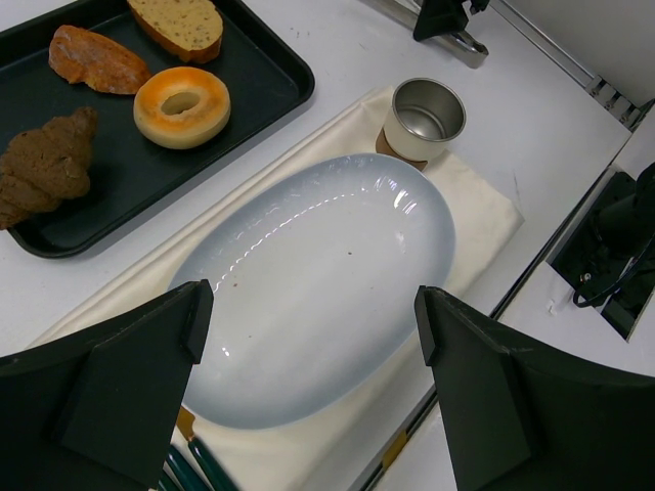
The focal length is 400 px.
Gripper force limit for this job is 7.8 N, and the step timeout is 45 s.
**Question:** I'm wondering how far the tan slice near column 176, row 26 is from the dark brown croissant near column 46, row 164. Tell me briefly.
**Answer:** Just about 8.7 in.

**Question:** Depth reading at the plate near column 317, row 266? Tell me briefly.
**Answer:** It's 15.7 in away.

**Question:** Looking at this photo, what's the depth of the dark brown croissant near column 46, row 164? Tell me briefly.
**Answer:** I'd say 12.9 in.

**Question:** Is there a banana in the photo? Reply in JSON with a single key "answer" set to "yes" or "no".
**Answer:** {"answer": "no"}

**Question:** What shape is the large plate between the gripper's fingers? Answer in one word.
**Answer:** Oval

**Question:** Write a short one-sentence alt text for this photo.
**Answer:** A robot gripper's view of a table with a plate, a metal cup and a dark tray of baked goods.

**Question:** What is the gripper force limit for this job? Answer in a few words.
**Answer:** 7.8 N

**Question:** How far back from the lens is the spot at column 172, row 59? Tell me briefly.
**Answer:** 17.8 in.

